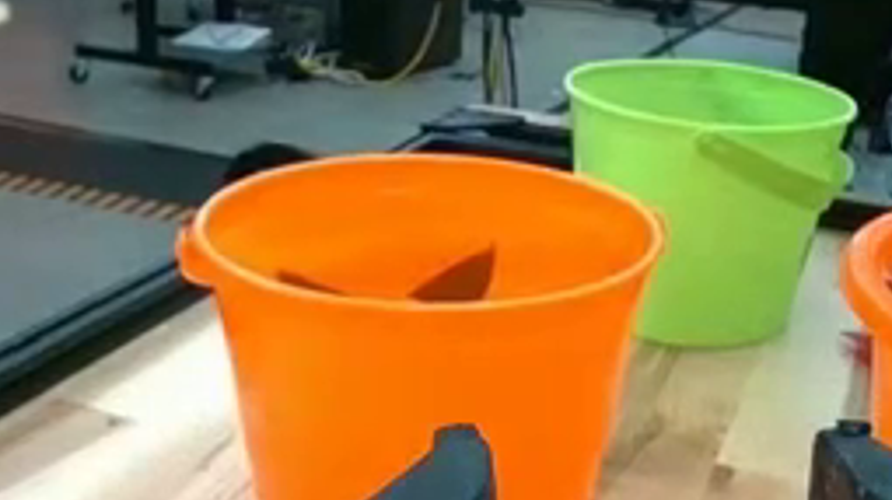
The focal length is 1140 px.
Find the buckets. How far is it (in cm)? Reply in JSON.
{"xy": [425, 344], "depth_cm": 30.0}
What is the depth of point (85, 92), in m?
4.19
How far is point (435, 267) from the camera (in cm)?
43.5
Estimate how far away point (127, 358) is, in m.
0.50
